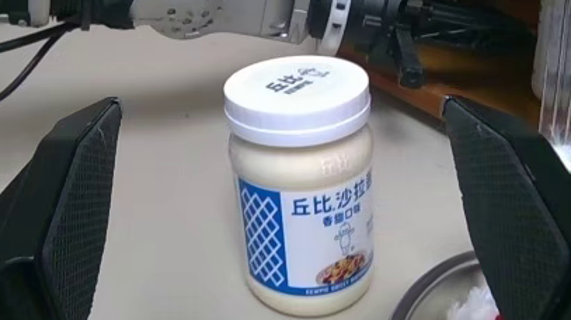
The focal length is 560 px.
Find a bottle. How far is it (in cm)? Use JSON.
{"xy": [296, 111], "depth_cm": 20.0}
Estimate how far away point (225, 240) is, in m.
0.283
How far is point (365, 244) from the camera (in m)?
0.229
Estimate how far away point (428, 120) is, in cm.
38.2
